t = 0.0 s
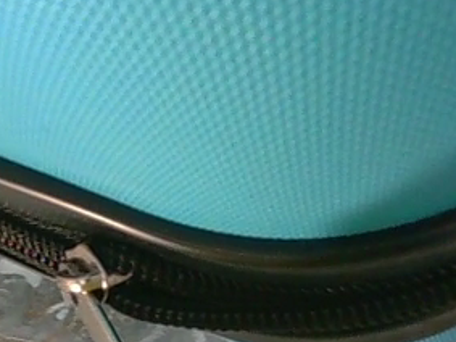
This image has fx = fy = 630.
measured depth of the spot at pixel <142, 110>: 0.07 meters
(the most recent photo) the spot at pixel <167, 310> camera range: 0.08 meters
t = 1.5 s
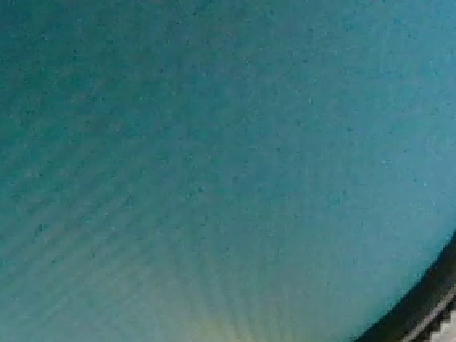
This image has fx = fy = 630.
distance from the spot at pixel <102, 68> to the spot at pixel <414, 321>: 0.05 meters
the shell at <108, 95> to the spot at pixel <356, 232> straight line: 0.03 meters
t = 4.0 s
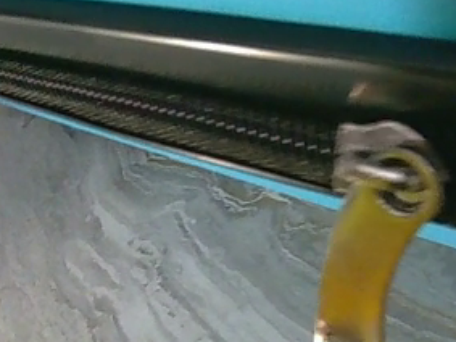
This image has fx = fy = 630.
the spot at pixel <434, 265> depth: 0.17 meters
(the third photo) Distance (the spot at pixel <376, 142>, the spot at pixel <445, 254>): 0.11 meters
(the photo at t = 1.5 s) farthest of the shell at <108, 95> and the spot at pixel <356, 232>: the spot at pixel <356, 232>
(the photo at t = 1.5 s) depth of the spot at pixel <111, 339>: 0.06 meters
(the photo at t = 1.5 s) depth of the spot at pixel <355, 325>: 0.08 meters
